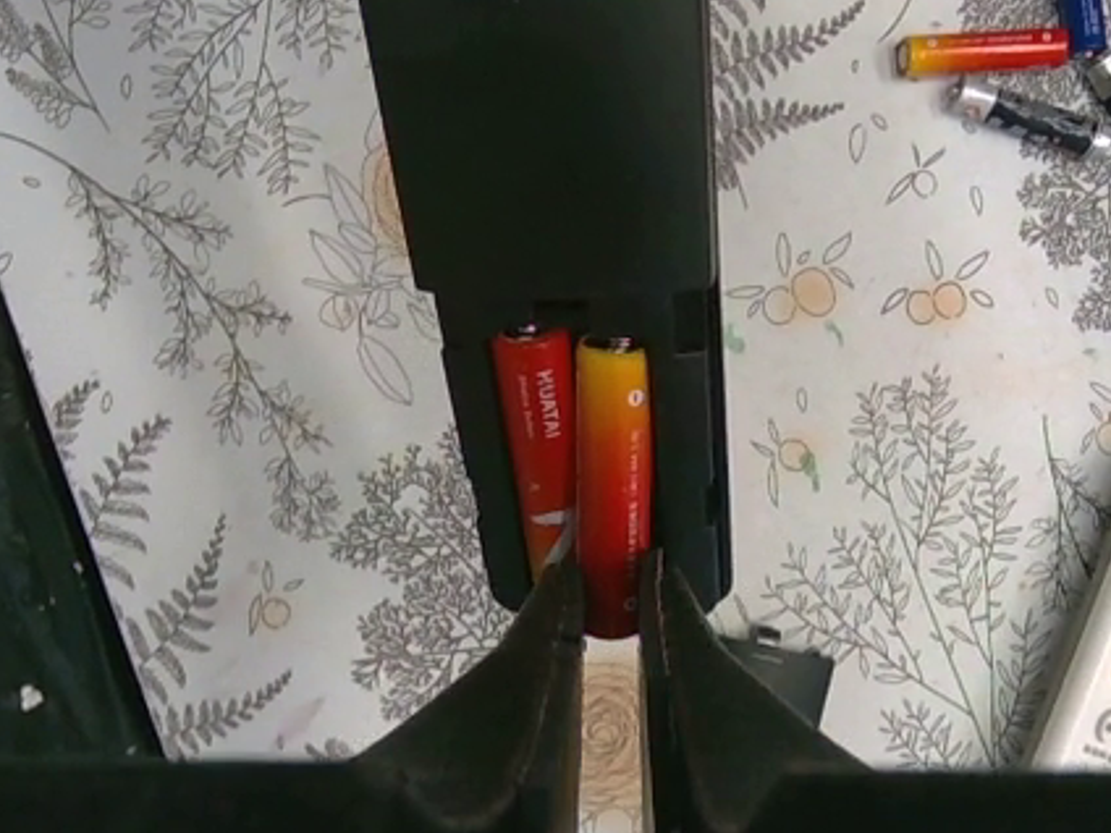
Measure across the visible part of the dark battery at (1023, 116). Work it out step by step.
Physical size ≈ 4.5 cm
Opposite edges: (950, 92), (1109, 145)
Apparent size = √((1109 − 950)² + (145 − 92)²) = 168 px
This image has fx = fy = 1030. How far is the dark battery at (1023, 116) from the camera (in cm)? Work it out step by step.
Distance = focal length × physical size ÷ apparent size = 1030 × 4.5 ÷ 168 = 27.6 cm
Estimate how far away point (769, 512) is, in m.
0.271
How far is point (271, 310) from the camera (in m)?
0.261
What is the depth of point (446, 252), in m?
0.120
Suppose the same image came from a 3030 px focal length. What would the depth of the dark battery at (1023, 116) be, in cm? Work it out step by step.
Distance = focal length × physical size ÷ apparent size = 3030 × 4.5 ÷ 168 = 81.2 cm
